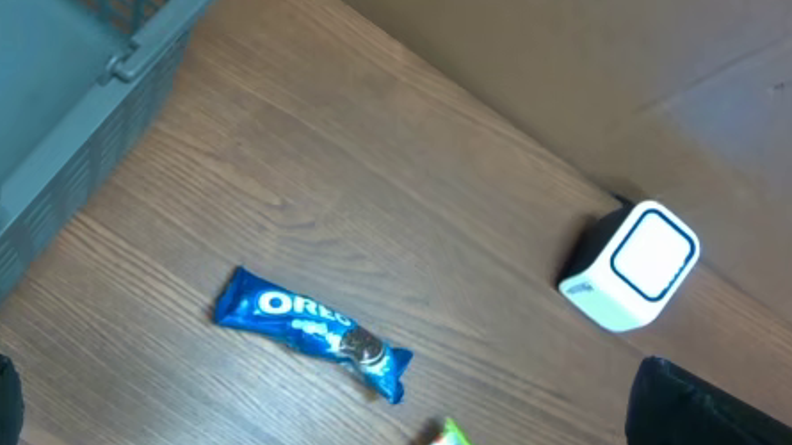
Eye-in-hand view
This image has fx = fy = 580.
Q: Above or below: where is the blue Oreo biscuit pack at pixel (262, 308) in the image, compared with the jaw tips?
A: Above.
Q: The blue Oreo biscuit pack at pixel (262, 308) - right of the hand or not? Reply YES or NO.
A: NO
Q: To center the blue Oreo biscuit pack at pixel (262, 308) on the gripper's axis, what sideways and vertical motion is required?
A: Left: 5.0 centimetres, then down: 25.3 centimetres.
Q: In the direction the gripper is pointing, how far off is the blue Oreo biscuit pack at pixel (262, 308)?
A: Approximately 34.4 centimetres.
